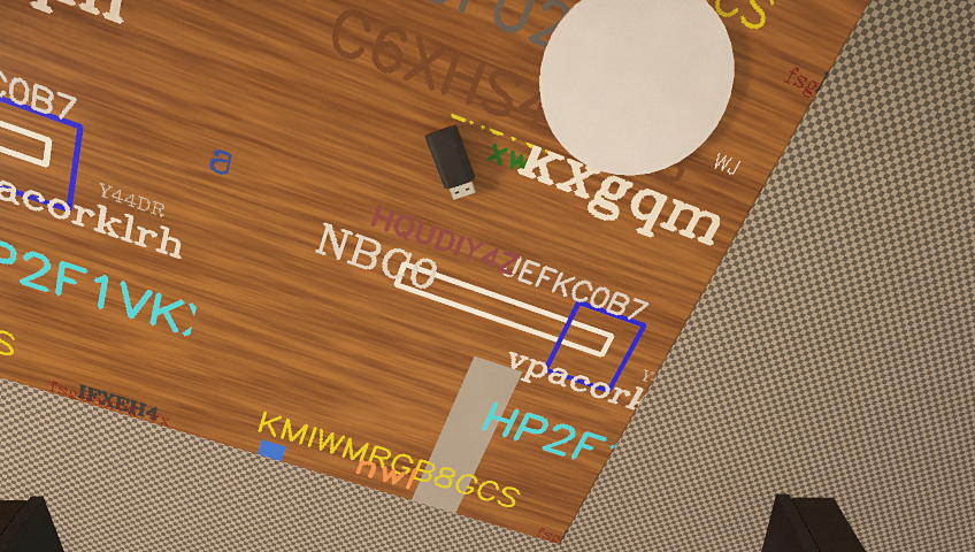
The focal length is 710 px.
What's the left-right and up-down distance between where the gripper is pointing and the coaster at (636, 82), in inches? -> 3.3 inches to the right, then 0.7 inches up
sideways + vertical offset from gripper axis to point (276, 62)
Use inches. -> 3.4 inches to the left, then 1.0 inches up
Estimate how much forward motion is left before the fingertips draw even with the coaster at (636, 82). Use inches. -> 10.2 inches
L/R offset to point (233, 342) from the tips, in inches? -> 5.1 inches to the left
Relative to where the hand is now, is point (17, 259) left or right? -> left
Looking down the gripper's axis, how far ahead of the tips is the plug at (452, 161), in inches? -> 10.0 inches
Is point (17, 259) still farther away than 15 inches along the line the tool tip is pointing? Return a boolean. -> false
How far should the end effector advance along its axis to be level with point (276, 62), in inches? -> 10.5 inches
